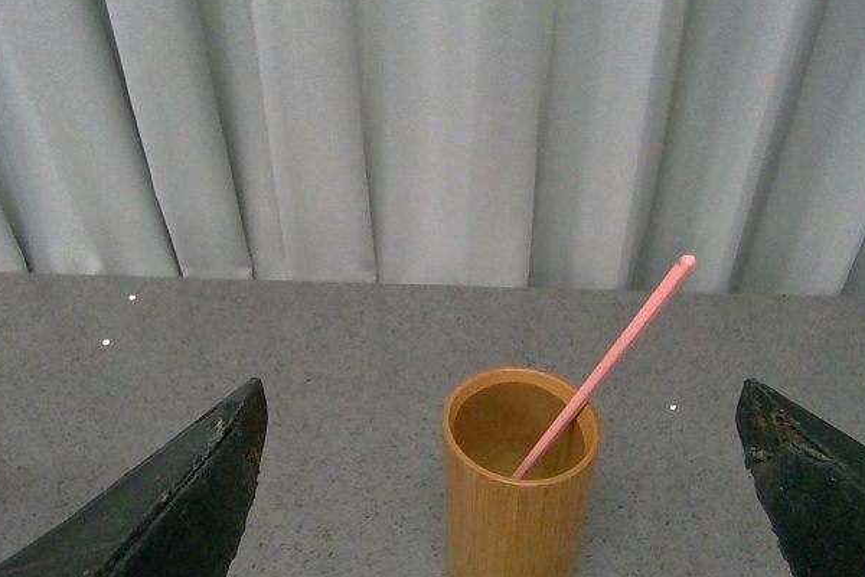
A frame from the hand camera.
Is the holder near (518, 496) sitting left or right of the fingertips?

right

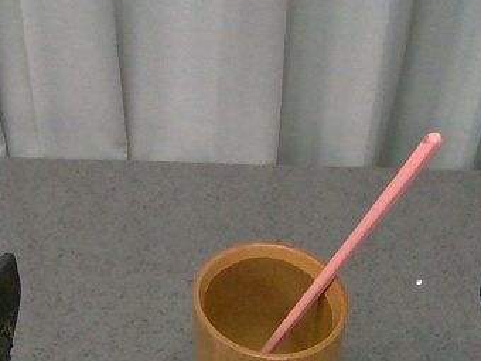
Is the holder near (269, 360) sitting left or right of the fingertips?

right

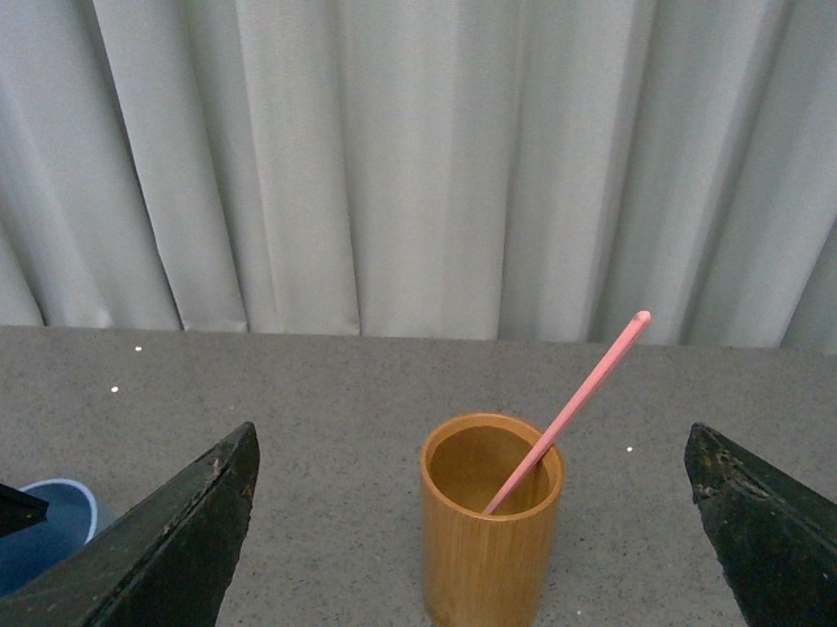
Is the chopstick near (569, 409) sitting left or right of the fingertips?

right

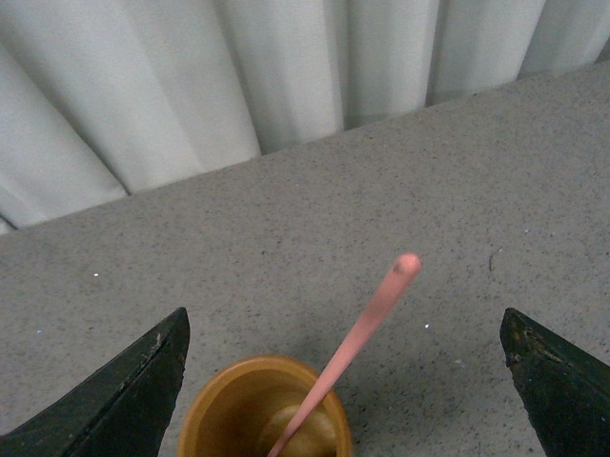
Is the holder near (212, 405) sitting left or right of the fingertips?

left

